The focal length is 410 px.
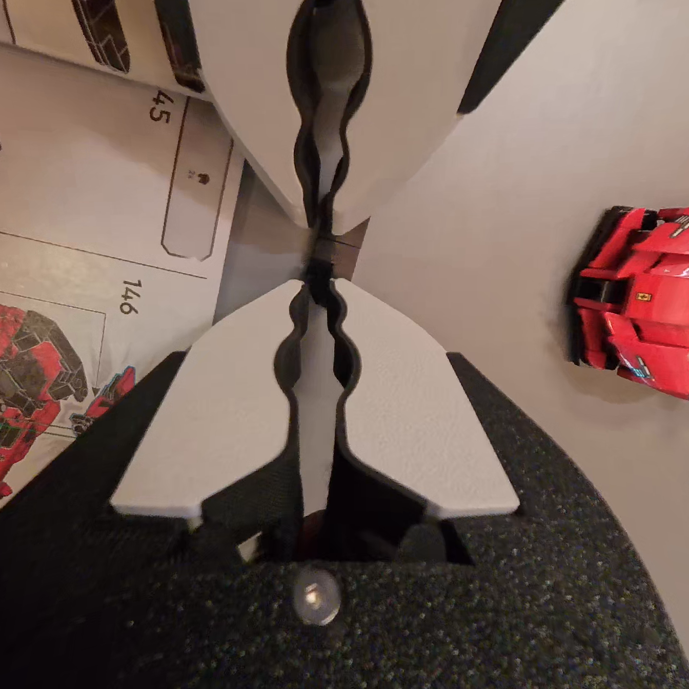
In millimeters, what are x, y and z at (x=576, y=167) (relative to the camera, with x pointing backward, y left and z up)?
(-155, -86, 67)

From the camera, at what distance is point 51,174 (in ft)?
0.41

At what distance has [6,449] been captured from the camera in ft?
0.49

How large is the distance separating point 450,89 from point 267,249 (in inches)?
3.23

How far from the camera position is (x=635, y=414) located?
0.620 feet

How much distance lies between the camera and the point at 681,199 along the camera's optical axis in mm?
164

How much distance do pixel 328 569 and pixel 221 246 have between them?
11.4cm

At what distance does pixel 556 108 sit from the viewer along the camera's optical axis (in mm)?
148

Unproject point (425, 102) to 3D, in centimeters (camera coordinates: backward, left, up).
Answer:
(-8.8, -1.8, 5.4)

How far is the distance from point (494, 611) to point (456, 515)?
0.049 feet

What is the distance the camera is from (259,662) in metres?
0.05

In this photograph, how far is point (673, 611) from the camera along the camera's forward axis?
8.80 inches

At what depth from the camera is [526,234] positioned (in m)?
0.16

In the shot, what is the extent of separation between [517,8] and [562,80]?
0.09m

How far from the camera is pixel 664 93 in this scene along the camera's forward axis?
152 mm

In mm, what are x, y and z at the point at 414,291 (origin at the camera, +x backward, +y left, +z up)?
(-159, -26, 21)
